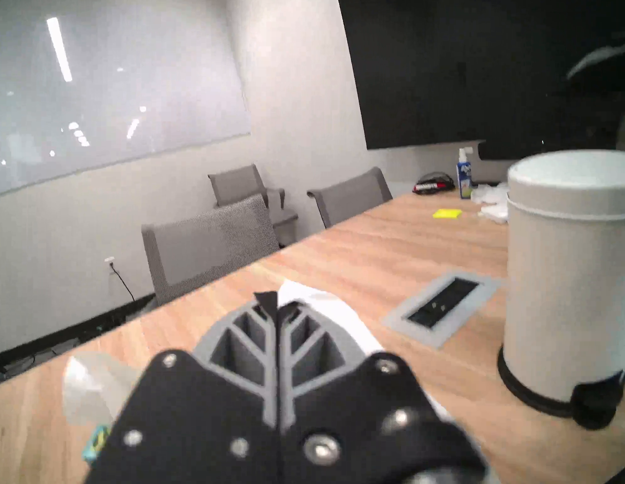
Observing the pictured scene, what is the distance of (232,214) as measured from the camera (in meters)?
1.059

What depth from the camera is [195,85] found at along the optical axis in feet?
7.359

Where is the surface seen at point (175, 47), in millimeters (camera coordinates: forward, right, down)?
(2097, -1068, -1538)

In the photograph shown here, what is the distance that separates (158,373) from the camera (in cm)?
7.1

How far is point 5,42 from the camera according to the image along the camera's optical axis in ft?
4.476

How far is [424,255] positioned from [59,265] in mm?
2344

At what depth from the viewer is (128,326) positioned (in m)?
0.684

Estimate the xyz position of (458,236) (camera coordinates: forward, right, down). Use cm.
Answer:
(84.7, 40.3, -1.3)

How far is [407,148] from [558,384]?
4.419 feet

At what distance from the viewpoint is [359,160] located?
69.34 inches

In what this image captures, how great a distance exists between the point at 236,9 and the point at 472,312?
2667 millimetres

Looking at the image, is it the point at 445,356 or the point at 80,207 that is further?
the point at 80,207

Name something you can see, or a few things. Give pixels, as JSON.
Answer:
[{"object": "tissue", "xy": [331, 313]}]

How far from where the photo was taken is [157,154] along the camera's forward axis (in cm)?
216.0

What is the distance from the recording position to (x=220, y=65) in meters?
2.338

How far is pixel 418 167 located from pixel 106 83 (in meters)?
2.178

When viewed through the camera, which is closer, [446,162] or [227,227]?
[227,227]

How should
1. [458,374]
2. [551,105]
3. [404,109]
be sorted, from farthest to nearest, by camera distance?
[404,109]
[551,105]
[458,374]
